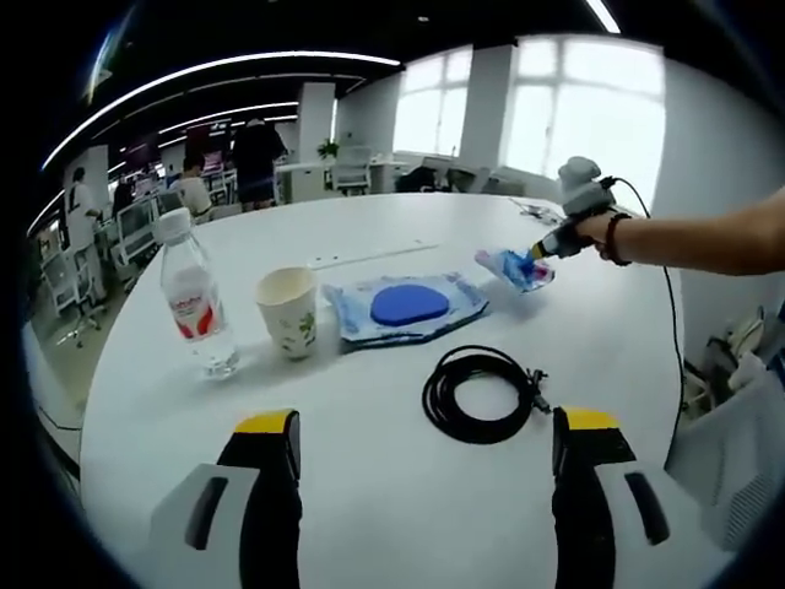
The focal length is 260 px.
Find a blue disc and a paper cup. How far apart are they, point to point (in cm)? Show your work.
Blue disc: at (399, 306), depth ~ 33.7 cm
Paper cup: at (287, 288), depth ~ 26.1 cm
Gap across the image ~ 12.1 cm
Depth gap = 33.7 - 26.1 = 7.6 cm
Straight-line distance = sqrt(gap across the image**2 + depth gap**2) = sqrt(12.1**2 + 7.6**2) = 14.3 cm
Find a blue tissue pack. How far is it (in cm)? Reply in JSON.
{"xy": [352, 300], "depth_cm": 33.4}
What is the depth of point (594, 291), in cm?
47.8
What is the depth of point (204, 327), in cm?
17.5
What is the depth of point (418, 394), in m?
0.240
